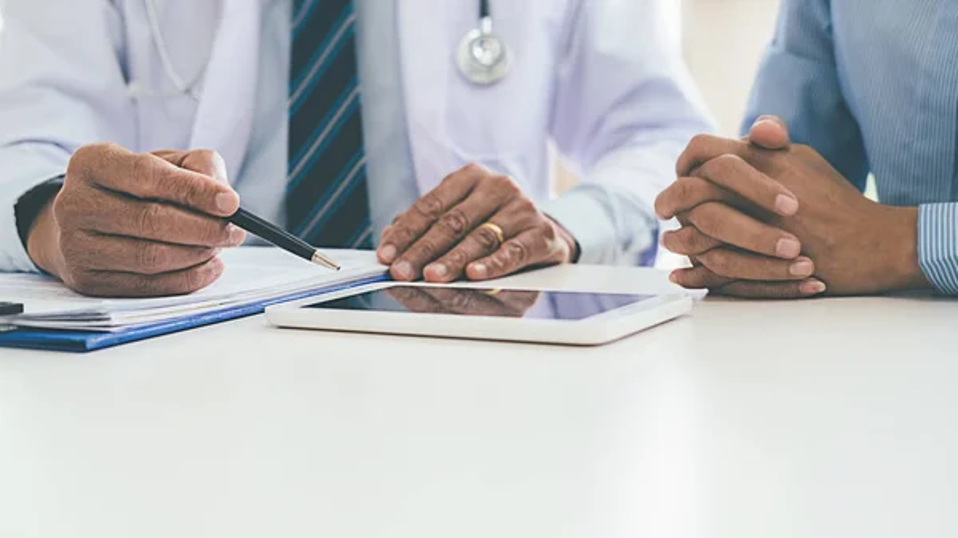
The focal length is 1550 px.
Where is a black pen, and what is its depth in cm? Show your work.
Pixel: (281, 238)
Endpoints: (233, 214), (339, 269)
Apparent size = sqrt((339 - 233)**2 + (269 - 214)**2) = 119 px
Physical size ~ 6.6 cm
Depth = focal length * physical size / apparent size = 1550 * 6.6 / 119 = 86.0 cm
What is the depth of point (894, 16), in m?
1.022
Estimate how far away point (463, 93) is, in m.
1.344
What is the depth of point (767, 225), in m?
0.909
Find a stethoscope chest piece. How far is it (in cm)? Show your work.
Pixel: (484, 56)
Endpoints: (482, 21), (489, 85)
Apparent size = sqrt((489 - 482)**2 + (85 - 21)**2) = 64 px
Physical size ~ 5.5 cm
Depth = focal length * physical size / apparent size = 1550 * 5.5 / 64 = 133.2 cm
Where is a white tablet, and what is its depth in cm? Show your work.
Pixel: (481, 312)
Endpoints: (267, 312), (685, 312)
Apparent size = 685 - 267 = 418 px
Physical size ~ 21.2 cm
Depth = focal length * physical size / apparent size = 1550 * 21.2 / 418 = 78.6 cm
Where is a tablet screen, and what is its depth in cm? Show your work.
Pixel: (486, 302)
Endpoints: (310, 305), (649, 299)
Apparent size = sqrt((649 - 310)**2 + (305 - 299)**2) = 339 px
Physical size ~ 17.8 cm
Depth = focal length * physical size / apparent size = 1550 * 17.8 / 339 = 81.4 cm
